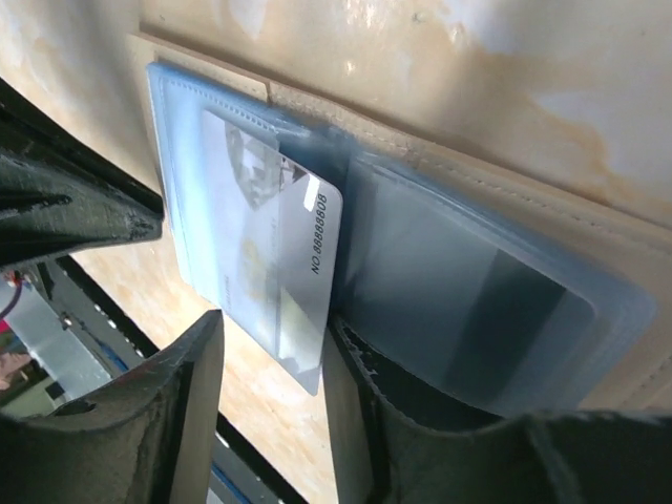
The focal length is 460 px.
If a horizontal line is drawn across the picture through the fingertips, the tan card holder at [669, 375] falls below it.
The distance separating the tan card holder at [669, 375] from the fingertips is 0.100m.
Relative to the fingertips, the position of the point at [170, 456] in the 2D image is lower.
